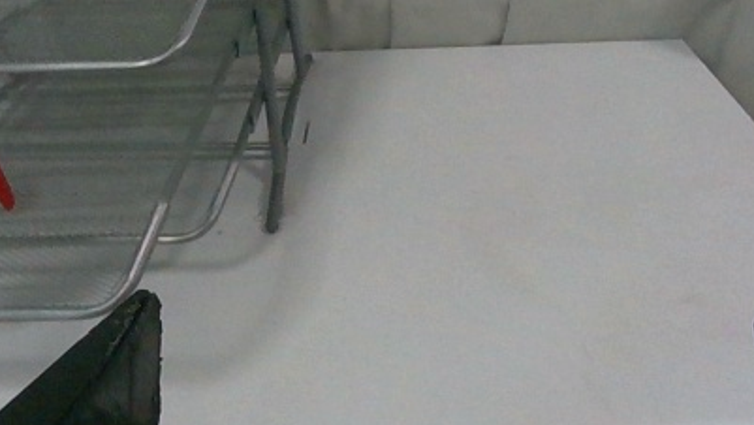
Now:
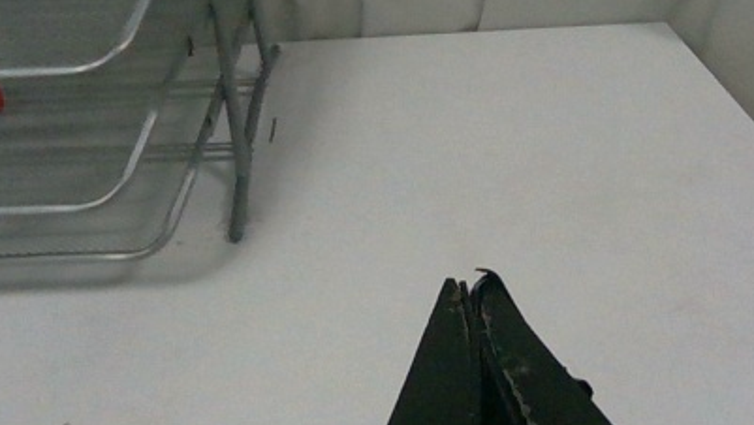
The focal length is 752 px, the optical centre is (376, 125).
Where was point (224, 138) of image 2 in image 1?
[263, 138]
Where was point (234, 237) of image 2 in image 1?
[270, 229]
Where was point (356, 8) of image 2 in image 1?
[385, 21]
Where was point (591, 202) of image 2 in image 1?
[605, 203]
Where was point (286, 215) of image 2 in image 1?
[319, 208]
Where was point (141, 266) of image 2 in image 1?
[185, 251]
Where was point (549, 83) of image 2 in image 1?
[569, 93]
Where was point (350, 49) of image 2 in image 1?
[380, 59]
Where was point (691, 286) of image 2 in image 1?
[697, 281]
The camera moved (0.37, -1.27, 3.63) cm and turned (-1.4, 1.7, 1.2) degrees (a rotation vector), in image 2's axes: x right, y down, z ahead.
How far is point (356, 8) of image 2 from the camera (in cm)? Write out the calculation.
In image 1: (385, 21)
Lens distortion: small
Corrected for the turn = (385, 21) rotated by (1.4, -1.7, -1.2) degrees = (360, 2)
Parallax in y = 2 - 8 = -6 px, too small to triangulate
Estimated depth ≈ 70.8 cm
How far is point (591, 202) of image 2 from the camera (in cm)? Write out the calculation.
In image 1: (605, 203)
Lens distortion: small
Corrected for the turn = (605, 203) rotated by (1.4, -1.7, -1.2) degrees = (582, 179)
Parallax in y = 179 - 202 = -23 px
Pixels from centre = 179 - 125 = 54 px
Depth = (focal length * move down - pixels from centre * move ahead) / parallax = (752 * (-1.27) - 54 * 3.63) / (-23) = (-955.04 - 196.02) / (-23) = -1151.06 / (-23) = 50.0 cm
